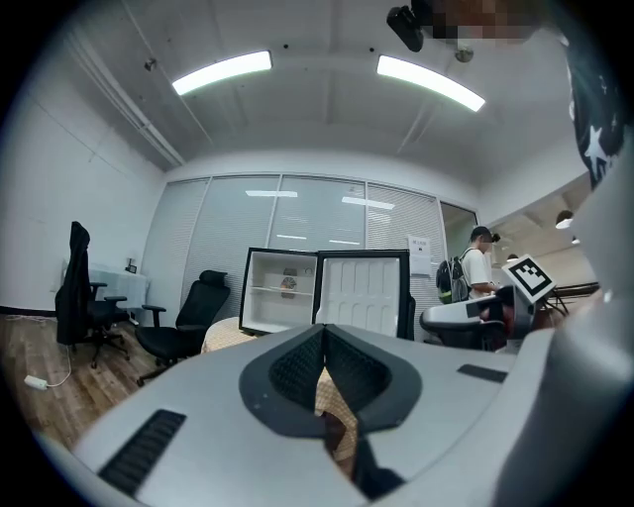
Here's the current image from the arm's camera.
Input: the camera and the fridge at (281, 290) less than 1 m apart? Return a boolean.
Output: True
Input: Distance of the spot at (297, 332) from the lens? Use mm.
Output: Approx. 95 mm
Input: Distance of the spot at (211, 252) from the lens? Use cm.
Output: Approx. 155.5 cm
